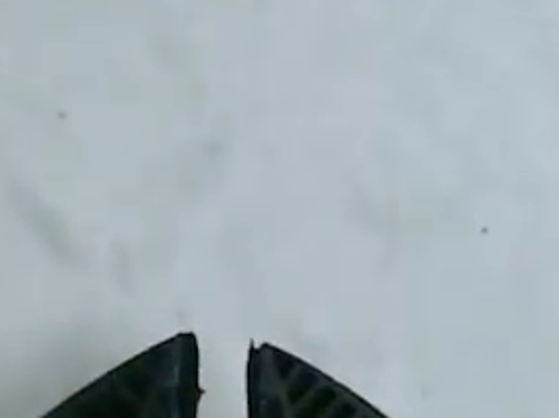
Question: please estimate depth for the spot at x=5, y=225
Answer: About 0.170 m.

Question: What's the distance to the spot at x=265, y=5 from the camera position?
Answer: 0.182 m, roughly.

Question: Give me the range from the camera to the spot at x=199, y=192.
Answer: 0.170 m.

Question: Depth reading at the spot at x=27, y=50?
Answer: Depth: 0.179 m.

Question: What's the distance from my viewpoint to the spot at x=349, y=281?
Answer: 0.164 m.

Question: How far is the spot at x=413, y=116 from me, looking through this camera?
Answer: It's about 0.174 m away.

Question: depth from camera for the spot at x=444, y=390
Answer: About 0.158 m from the camera.

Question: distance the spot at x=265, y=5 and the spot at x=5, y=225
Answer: It's about 0.065 m.

